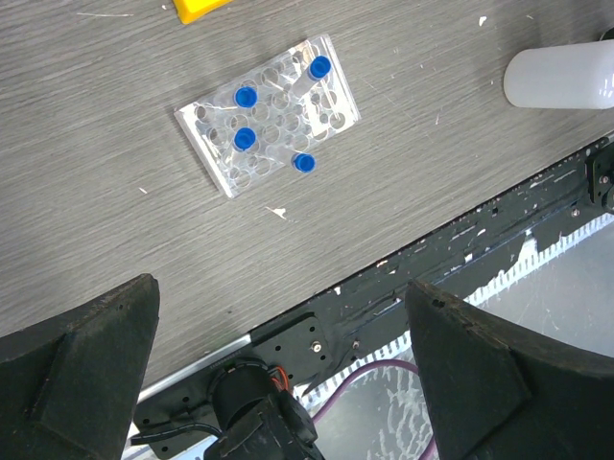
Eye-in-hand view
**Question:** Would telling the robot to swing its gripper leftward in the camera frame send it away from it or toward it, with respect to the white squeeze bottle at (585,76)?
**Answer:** away from it

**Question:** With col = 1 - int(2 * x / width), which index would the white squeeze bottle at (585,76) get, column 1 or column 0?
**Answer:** column 0

